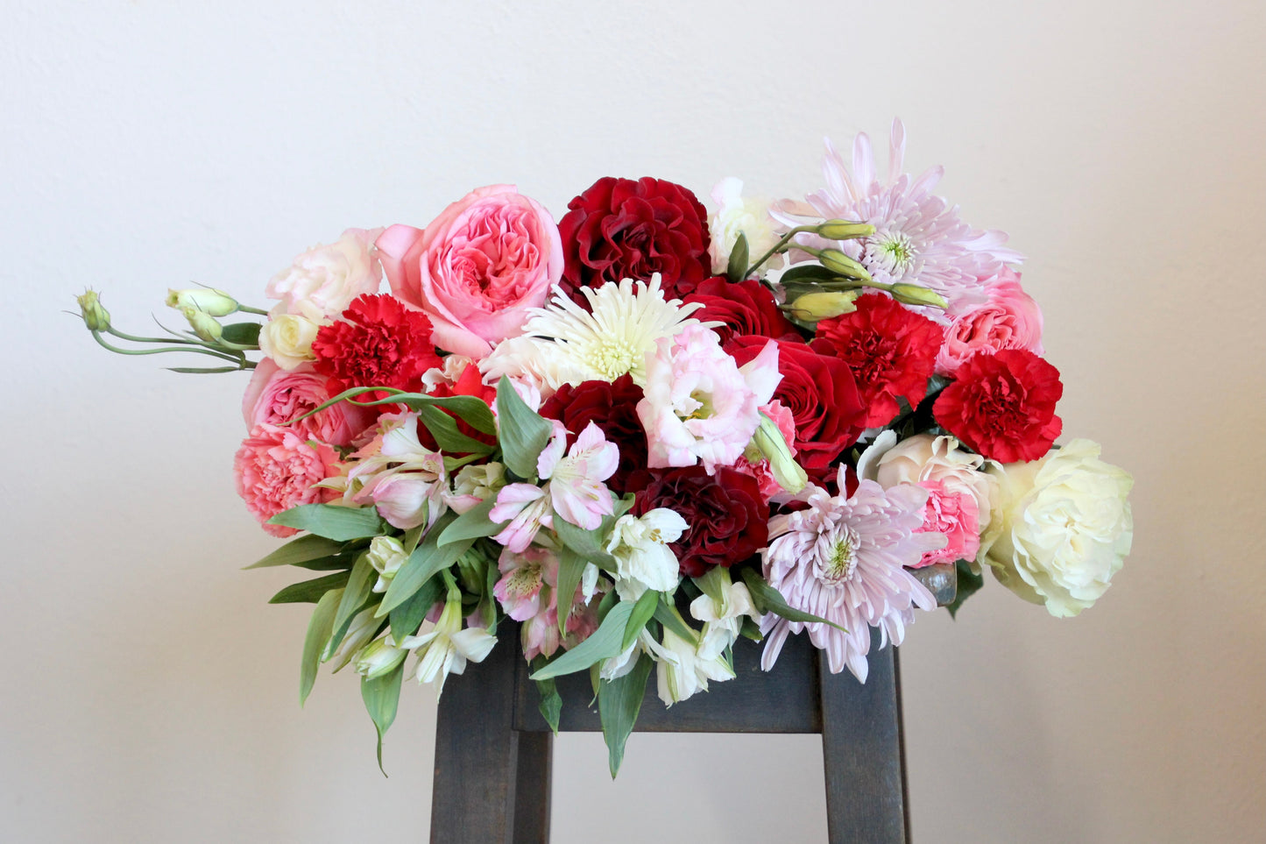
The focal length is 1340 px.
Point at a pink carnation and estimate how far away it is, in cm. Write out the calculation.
Position in the image: (281, 473)
Endpoints: (241, 496), (328, 446)
Span in the image = √((328 − 241)² + (496 − 446)²) = 100 px
Actual span ≈ 5.2 cm
Distance = focal length × actual span / span in the image = 1340 × 5.2 / 100 = 69.7 cm
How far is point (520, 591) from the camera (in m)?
0.654
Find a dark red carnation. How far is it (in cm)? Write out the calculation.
Position in the image: (634, 236)
Endpoints: (558, 233), (708, 237)
Span in the image = √((708 − 558)² + (237 − 233)²) = 150 px
Actual span ≈ 8.2 cm
Distance = focal length × actual span / span in the image = 1340 × 8.2 / 150 = 73.3 cm
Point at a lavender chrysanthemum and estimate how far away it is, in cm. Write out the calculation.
Position in the image: (905, 227)
Endpoints: (822, 166), (989, 283)
Span in the image = √((989 − 822)² + (283 − 166)²) = 204 px
Actual span ≈ 11.1 cm
Distance = focal length × actual span / span in the image = 1340 × 11.1 / 204 = 72.9 cm
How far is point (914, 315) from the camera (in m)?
0.707
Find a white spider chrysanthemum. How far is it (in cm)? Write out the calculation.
Position in the image: (591, 335)
Endpoints: (480, 368), (700, 304)
Span in the image = √((700 − 480)² + (368 − 304)²) = 229 px
Actual span ≈ 11.6 cm
Distance = focal length × actual span / span in the image = 1340 × 11.6 / 229 = 67.9 cm
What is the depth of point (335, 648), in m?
0.643
